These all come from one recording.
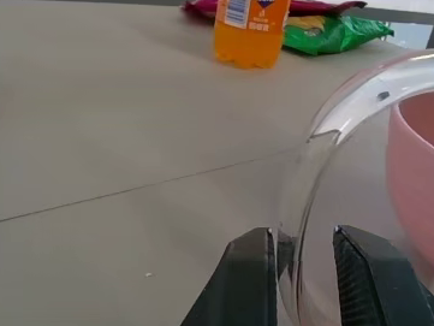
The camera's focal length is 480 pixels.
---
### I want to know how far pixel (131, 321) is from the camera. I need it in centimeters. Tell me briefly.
Depth: 14.0 centimetres.

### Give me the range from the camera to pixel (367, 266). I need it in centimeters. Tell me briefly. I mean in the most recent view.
Its depth is about 7.3 centimetres.

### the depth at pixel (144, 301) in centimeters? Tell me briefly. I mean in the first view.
Depth: 14.9 centimetres.

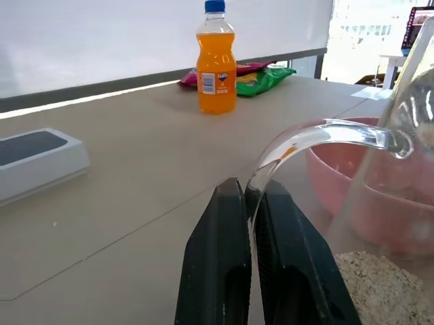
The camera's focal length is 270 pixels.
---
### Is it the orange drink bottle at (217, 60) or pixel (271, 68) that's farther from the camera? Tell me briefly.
Looks like pixel (271, 68).

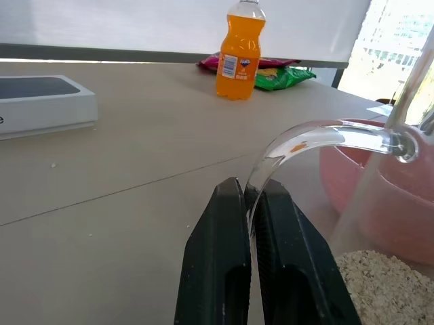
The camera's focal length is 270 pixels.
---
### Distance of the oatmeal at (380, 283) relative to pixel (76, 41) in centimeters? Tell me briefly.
About 67.9 centimetres.

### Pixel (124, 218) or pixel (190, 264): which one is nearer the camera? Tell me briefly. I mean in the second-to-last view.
I'd say pixel (190, 264).

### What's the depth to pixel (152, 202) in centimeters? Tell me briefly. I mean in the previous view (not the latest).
Somewhere near 23.2 centimetres.

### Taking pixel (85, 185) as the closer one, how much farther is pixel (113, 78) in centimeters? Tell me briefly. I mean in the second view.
by 43.3 centimetres

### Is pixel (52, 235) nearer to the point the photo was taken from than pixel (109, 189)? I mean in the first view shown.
Yes.

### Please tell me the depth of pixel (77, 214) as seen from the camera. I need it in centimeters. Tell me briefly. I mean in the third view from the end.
That's 18.8 centimetres.

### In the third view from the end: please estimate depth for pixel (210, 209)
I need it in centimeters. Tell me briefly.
Roughly 20.6 centimetres from the viewpoint.

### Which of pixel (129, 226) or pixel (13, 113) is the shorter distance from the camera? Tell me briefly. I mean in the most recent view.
Pixel (129, 226) is the nearer one.

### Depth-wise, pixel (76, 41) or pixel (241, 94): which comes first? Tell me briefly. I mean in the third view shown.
That would be pixel (241, 94).

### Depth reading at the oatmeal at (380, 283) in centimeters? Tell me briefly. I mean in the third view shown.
That's 13.9 centimetres.

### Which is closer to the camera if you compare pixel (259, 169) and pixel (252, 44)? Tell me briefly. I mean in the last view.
Pixel (259, 169) is closer to the camera.

